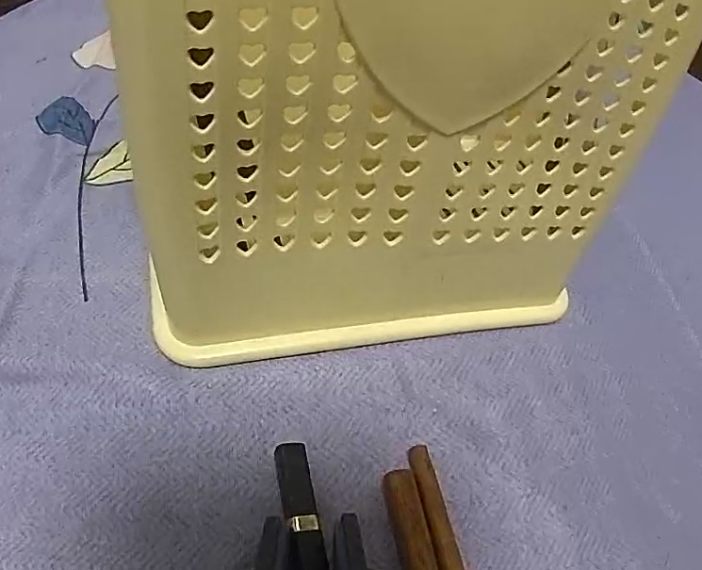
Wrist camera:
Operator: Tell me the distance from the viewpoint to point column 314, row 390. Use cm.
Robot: Around 15.1 cm.
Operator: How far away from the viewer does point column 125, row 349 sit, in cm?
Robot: Around 15.2 cm.
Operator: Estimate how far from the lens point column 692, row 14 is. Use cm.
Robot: 10.7 cm, roughly.
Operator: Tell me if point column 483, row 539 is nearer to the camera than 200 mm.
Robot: Yes
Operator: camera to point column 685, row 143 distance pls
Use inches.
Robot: Its depth is about 12.2 in.
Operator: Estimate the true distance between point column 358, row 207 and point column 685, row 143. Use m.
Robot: Somewhere around 0.283 m.
